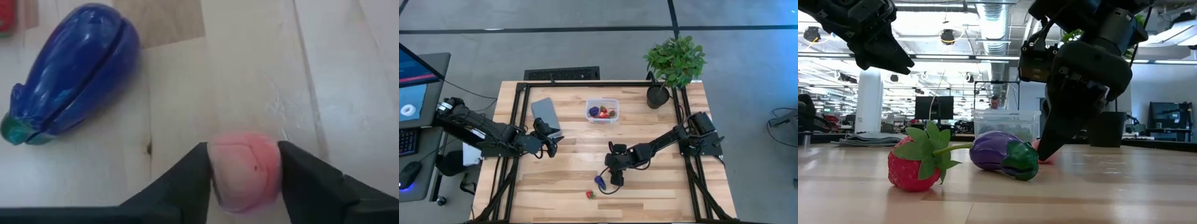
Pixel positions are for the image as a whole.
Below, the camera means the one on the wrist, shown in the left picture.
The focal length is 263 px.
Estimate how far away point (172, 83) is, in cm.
12.0
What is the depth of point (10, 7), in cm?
13.2
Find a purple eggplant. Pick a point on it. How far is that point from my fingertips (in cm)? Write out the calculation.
Where the fingertips would meet: pixel (245, 151), depth ≈ 10.9 cm
Purple eggplant: pixel (74, 69), depth ≈ 9.7 cm
Forward = object depth - fingertip depth = 9.7 - 10.9 = -1.2 cm
Right of the fingertips ≈ -6.5 cm
Down from the fingertips ≈ -3.2 cm
Distance = sqrt(forward^2 + right^2 + down^2) = sqrt((-1.2)^2 + (-6.5)^2 + (-3.2)^2) = 7.3 cm
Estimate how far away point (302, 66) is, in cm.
11.2
